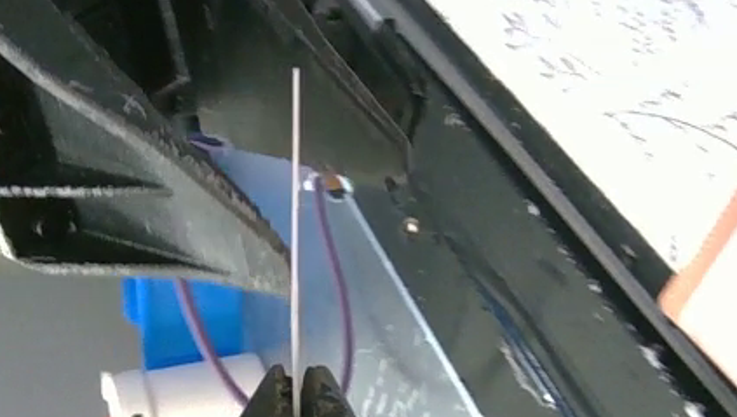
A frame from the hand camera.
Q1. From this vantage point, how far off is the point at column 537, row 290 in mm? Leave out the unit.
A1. 357

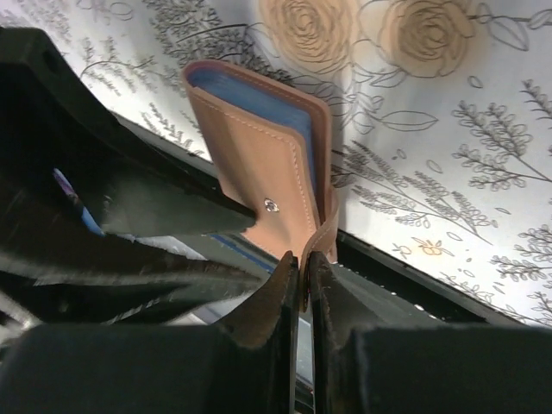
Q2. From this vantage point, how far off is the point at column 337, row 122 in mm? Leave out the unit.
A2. 150

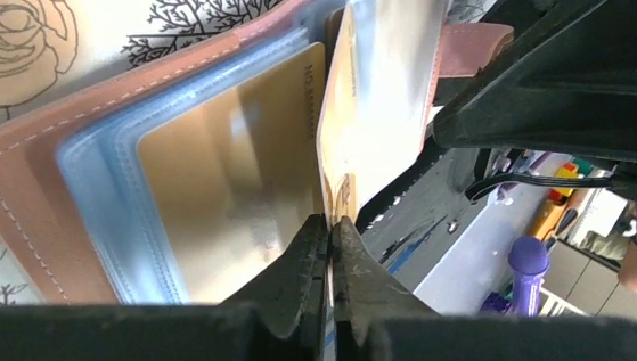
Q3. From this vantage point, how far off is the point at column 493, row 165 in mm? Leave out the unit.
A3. 324

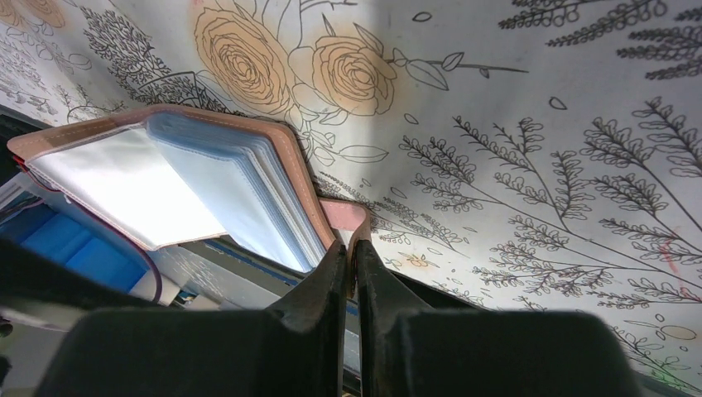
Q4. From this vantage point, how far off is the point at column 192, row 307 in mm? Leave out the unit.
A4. 622

